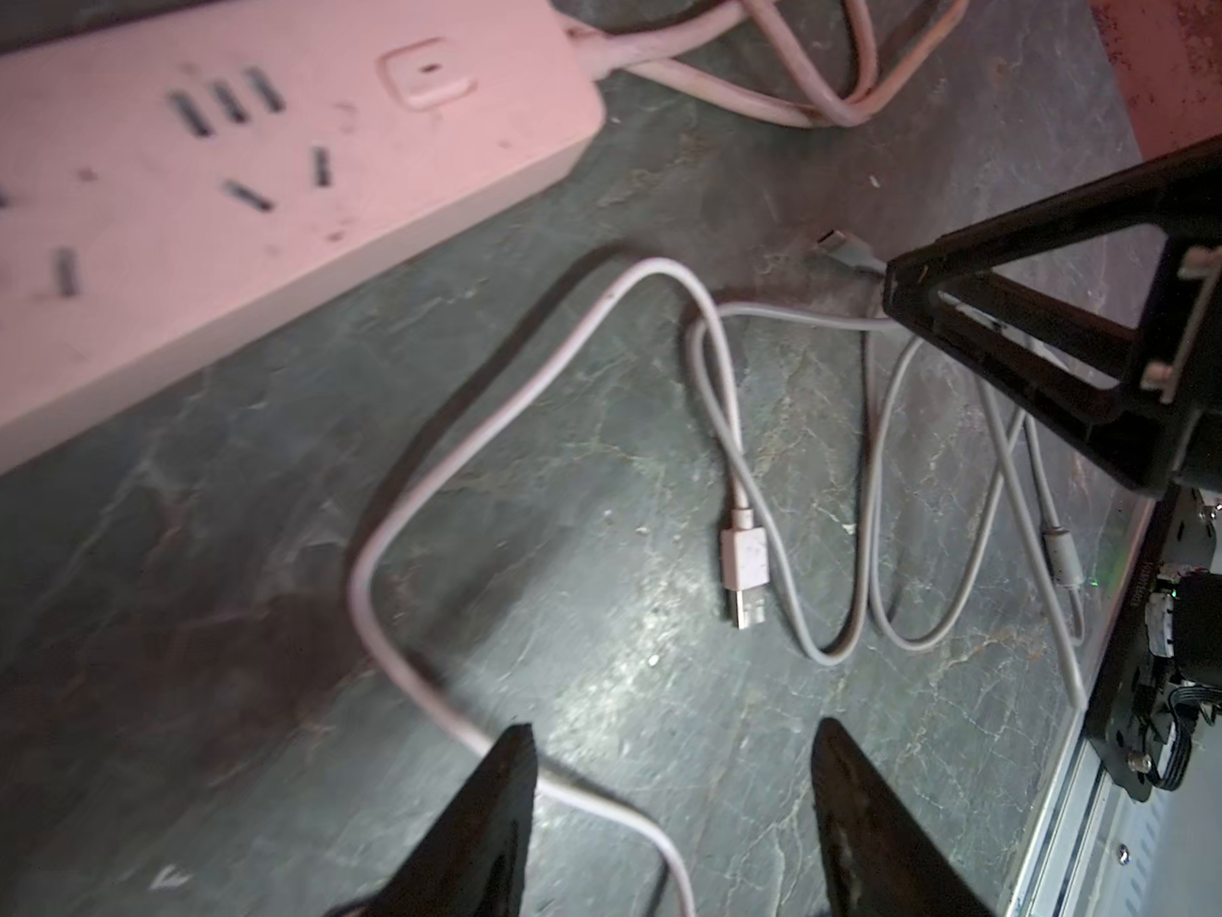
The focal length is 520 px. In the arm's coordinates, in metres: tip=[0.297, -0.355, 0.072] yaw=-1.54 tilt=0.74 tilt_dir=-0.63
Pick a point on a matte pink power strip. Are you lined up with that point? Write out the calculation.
Matte pink power strip: pixel (182, 160)
Where the gripper would land if lowered straight down: (570, 661)
Gap right in the image ≈ -0.082 m
Gap up in the image ≈ 0.098 m
Image right, in the arm's axes = (cos(yaw), sin(yaw)) = (cos(-1.54), sin(-1.54)) = (0.031, -1.000)
Image up, in the arm's axes = (-sin(yaw), cos(yaw)) = (1.000, 0.031)
Move = gap right × image right + gap up × image up = -0.082 × (0.031, -1.000) + 0.098 × (1.000, 0.031) = (0.095, 0.085) m
Target = tip + move = (0.297, -0.355) + (0.095, 0.085) = (0.392, -0.270) m
Distance to move = √(0.095² + 0.085²) = 0.127 m
Lined up (within 0.02 m)? 0.127 ≥ 0.02, so no
